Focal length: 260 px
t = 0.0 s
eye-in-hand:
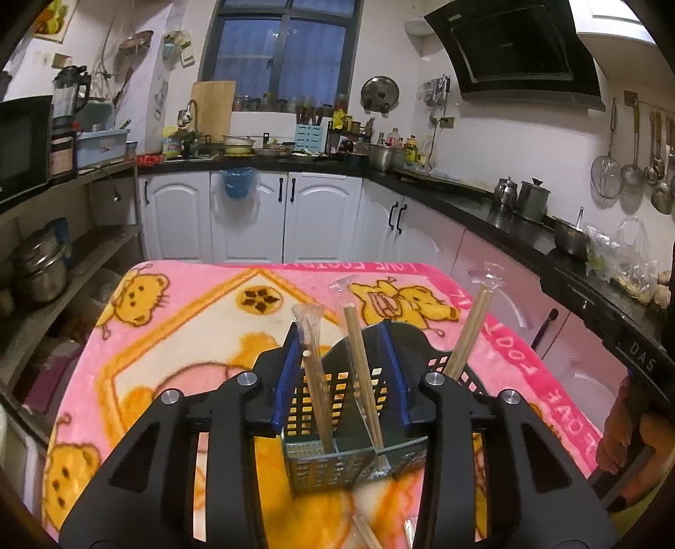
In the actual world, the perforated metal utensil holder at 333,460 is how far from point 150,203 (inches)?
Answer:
approx. 58.0 in
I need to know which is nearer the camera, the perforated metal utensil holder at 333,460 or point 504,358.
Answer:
the perforated metal utensil holder at 333,460
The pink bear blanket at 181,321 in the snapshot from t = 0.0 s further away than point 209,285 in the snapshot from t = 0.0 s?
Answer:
no
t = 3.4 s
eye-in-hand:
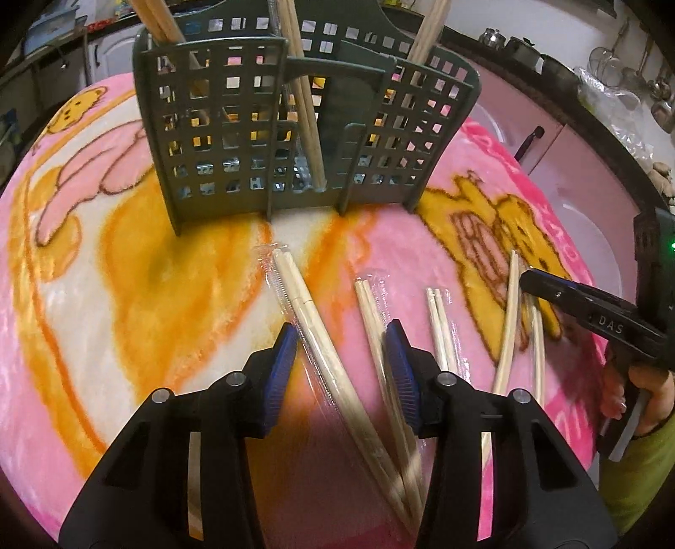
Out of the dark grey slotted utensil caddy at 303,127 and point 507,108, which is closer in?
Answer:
the dark grey slotted utensil caddy at 303,127
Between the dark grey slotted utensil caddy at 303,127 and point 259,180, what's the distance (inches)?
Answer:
approx. 1.5 in
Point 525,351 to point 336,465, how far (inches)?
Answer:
approx. 6.0 in
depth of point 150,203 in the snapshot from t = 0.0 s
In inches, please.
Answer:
approx. 43.6 in
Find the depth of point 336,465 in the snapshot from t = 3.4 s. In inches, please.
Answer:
approx. 3.6 in
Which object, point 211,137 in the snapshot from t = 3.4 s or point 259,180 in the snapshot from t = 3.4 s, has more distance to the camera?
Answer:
point 259,180 in the snapshot from t = 3.4 s
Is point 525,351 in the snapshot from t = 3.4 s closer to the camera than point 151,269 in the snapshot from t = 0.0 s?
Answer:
yes
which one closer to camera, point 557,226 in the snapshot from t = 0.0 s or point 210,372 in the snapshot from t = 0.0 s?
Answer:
point 210,372 in the snapshot from t = 0.0 s
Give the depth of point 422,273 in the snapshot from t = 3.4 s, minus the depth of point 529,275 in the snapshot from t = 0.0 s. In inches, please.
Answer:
-12.0 in
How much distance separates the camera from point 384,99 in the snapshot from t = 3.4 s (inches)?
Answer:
approx. 4.5 in
